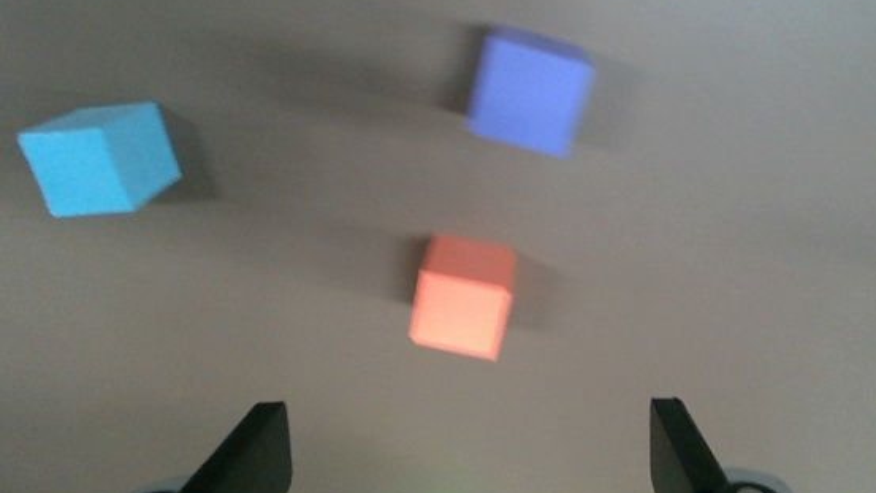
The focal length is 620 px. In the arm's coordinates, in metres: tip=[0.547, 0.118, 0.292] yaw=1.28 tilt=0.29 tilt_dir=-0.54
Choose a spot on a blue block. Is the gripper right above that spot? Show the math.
Blue block: pixel (100, 160)
Where the gripper would land: (516, 135)
Offset right in the picture ≈ -0.273 m
Offset up in the picture ≈ -0.017 m
Picture right, in the arm's axes = (cos(yaw), sin(yaw)) = (cos(1.28), sin(1.28)) = (0.287, 0.958)
Picture up, in the arm's axes = (-sin(yaw), cos(yaw)) = (-0.958, 0.287)
Move = offset right × picture right + offset up × picture up = -0.273 × (0.287, 0.958) + (-0.017) × (-0.958, 0.287) = (-0.062, -0.266) m
New position = tip + move = (0.547, 0.118) + (-0.062, -0.266) = (0.485, -0.148) m
Length of the move = √((-0.062)² + (-0.266)²) = 0.273 m
Lined up (within 0.02 m)? 0.273 ≥ 0.02, so no
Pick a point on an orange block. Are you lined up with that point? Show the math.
Orange block: pixel (466, 276)
Where the gripper would land: (516, 135)
Offset right in the picture ≈ -0.036 m
Offset up in the picture ≈ -0.107 m
Picture right, in the arm's axes = (cos(yaw), sin(yaw)) = (cos(1.28), sin(1.28)) = (0.287, 0.958)
Picture up, in the arm's axes = (-sin(yaw), cos(yaw)) = (-0.958, 0.287)
Move = offset right × picture right + offset up × picture up = -0.036 × (0.287, 0.958) + (-0.107) × (-0.958, 0.287) = (0.092, -0.065) m
New position = tip + move = (0.547, 0.118) + (0.092, -0.065) = (0.639, 0.053) m
Length of the move = √(0.092² + (-0.065)²) = 0.113 m
Lined up (within 0.02 m)? 0.113 ≥ 0.02, so no
